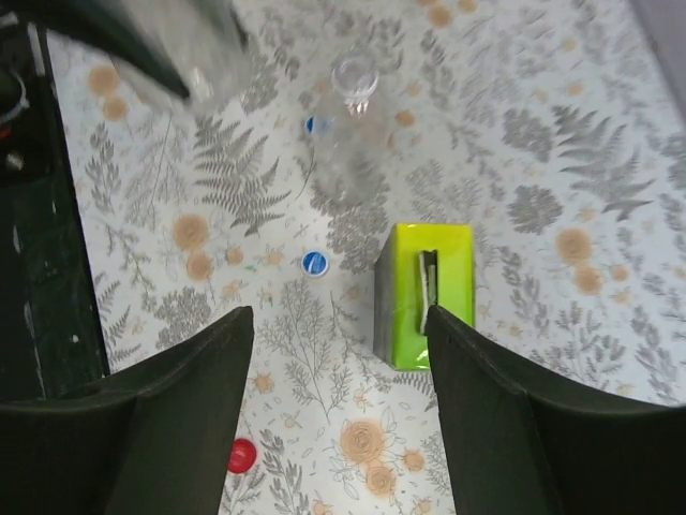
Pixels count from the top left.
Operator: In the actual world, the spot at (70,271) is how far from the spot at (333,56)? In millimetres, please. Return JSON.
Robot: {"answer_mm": 389}
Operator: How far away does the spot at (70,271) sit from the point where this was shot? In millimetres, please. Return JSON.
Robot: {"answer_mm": 458}
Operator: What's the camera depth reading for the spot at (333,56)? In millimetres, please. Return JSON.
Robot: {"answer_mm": 502}
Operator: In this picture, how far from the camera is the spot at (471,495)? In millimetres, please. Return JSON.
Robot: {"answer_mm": 99}
